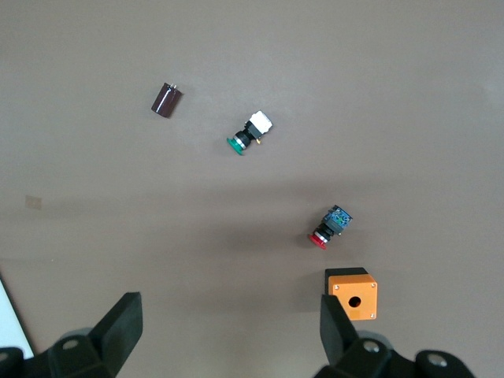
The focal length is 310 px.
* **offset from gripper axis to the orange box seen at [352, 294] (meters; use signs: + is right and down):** 0.186, 0.163
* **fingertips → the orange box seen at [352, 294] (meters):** 0.427
